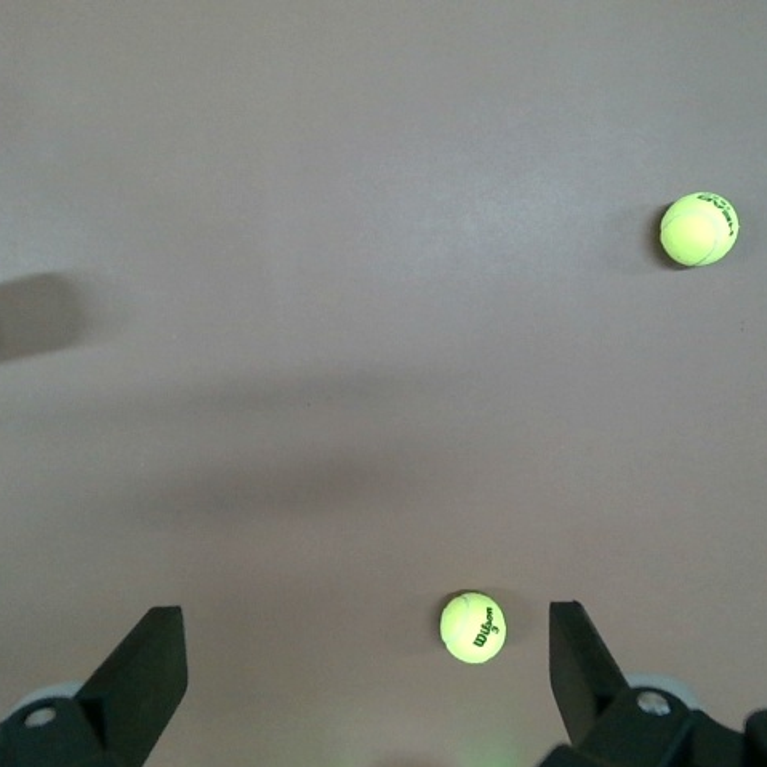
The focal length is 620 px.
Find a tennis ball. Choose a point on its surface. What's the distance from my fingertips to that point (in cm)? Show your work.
Where the fingertips would meet: pixel (368, 612), depth ~ 16.4 cm
Tennis ball: pixel (471, 617), depth ~ 62.2 cm
Ahead = object depth - fingertip depth = 62.2 - 16.4 = 45.8 cm
Right of the fingertips ~ 7.4 cm
Down from the fingertips ~ 17.2 cm
Total distance = sqrt(ahead**2 + right**2 + down**2) = sqrt(45.8**2 + 7.4**2 + 17.2**2) = 49.5 cm
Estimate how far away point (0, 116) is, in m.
0.598
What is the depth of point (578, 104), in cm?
58.8
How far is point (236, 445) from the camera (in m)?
0.649
